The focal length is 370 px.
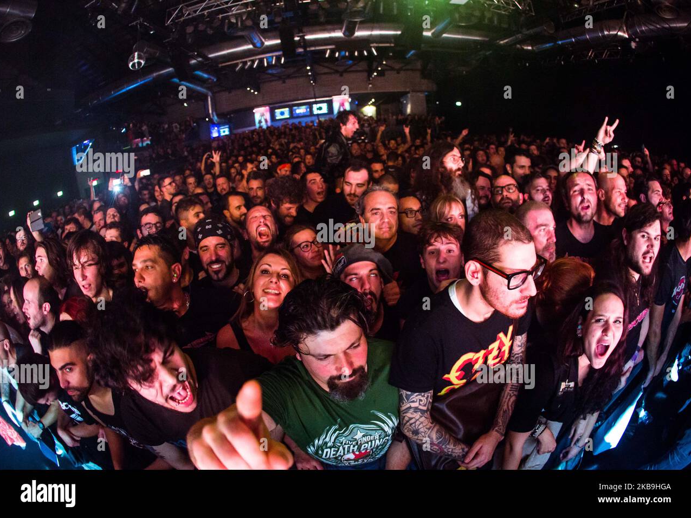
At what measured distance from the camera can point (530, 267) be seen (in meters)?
1.83

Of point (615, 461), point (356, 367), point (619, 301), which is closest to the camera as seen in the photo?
point (356, 367)

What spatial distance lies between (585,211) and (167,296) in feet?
9.14

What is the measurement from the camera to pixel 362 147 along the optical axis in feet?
9.16

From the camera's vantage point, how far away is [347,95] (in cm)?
241

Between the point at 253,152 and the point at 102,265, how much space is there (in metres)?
1.23

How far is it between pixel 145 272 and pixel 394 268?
1529mm

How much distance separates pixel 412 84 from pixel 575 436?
2.67m

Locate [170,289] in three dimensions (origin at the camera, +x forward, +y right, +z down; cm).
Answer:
(224, -106, 19)

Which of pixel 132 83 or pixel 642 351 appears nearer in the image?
pixel 132 83

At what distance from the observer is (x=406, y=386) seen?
184cm

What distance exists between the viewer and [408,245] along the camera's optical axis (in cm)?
251

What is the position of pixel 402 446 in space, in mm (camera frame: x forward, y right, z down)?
(2193, 339, 1116)

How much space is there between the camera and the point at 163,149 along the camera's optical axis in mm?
2470

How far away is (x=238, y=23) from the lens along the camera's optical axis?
7.08 feet

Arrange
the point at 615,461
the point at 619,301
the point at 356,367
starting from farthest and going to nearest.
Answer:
the point at 615,461, the point at 619,301, the point at 356,367

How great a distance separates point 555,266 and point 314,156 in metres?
1.92

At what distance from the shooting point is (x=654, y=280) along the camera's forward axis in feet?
8.43

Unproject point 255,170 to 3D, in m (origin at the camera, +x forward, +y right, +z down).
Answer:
(3.09, -0.75, -0.74)

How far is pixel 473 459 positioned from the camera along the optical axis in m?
2.17

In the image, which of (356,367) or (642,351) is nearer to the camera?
(356,367)

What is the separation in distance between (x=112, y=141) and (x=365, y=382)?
2.17 meters

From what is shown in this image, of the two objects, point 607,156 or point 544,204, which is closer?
point 544,204
